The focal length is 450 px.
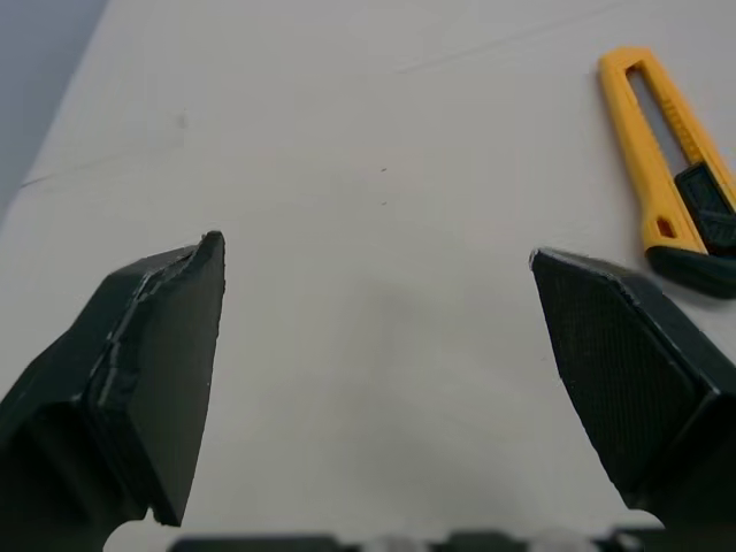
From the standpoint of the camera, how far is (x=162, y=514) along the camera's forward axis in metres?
0.065

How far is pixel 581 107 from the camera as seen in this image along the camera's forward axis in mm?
241

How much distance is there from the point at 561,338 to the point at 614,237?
118mm

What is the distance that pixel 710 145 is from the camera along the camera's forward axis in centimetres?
19.0

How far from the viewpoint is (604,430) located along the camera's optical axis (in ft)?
0.239

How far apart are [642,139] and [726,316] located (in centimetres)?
9.3

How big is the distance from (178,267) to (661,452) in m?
0.079

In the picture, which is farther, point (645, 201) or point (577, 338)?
point (645, 201)

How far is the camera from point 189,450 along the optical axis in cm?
7.3

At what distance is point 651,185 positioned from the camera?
0.619 ft

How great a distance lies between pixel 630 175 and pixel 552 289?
0.144 meters

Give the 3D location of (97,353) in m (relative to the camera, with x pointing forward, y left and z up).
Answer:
(0.057, 0.035, -0.010)

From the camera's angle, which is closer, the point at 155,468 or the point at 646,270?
the point at 155,468

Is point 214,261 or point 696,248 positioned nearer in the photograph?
point 214,261

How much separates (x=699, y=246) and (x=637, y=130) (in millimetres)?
73

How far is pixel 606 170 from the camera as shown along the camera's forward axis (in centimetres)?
20.8

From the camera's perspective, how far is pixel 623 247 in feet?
0.590

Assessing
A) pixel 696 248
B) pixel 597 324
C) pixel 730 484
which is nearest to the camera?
pixel 730 484

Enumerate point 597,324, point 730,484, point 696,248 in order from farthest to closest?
point 696,248 > point 597,324 > point 730,484

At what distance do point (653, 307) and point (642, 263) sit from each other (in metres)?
0.128

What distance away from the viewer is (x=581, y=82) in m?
0.255

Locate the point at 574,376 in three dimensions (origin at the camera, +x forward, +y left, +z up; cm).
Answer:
(8.3, -3.8, -1.9)

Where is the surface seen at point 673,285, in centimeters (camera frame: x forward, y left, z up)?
(16.7, -11.5, -0.4)
